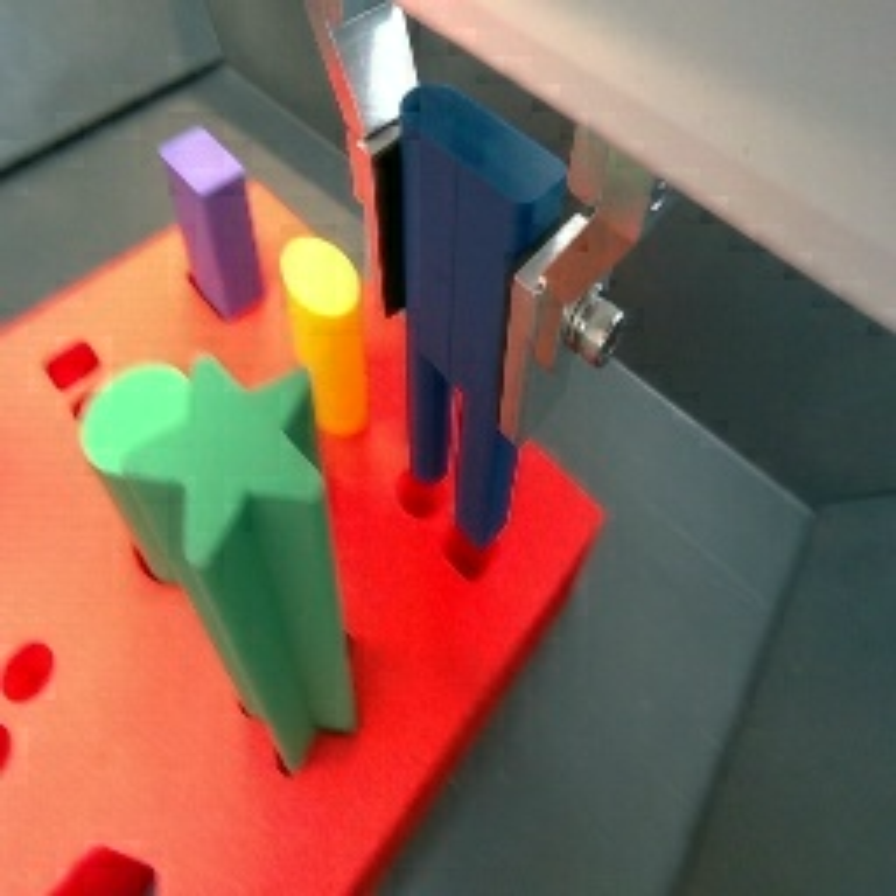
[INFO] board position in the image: <421, 666>
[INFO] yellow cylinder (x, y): <327, 334>
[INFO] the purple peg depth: 216 mm
